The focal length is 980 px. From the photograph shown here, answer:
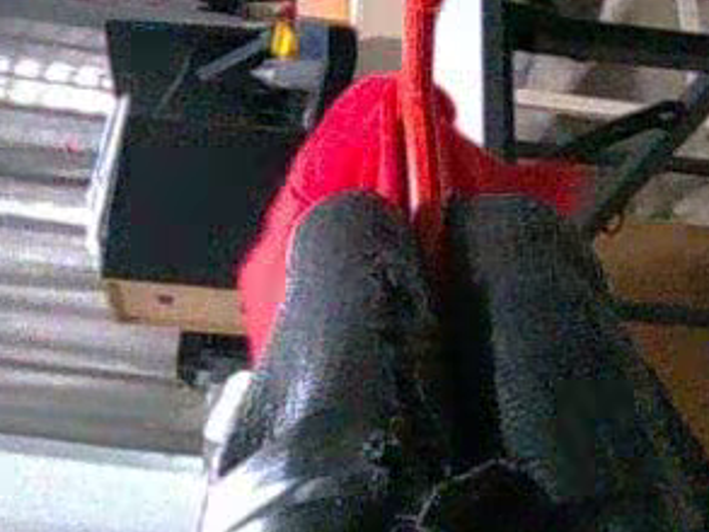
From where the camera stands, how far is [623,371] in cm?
6.8

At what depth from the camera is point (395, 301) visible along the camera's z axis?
0.232 feet

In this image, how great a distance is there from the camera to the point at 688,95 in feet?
2.805

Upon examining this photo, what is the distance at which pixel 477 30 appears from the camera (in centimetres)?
71.4

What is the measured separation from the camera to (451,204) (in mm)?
87

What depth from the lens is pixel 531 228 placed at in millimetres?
80

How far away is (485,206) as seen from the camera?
0.084 meters

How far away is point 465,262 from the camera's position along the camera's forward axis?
3.09 inches
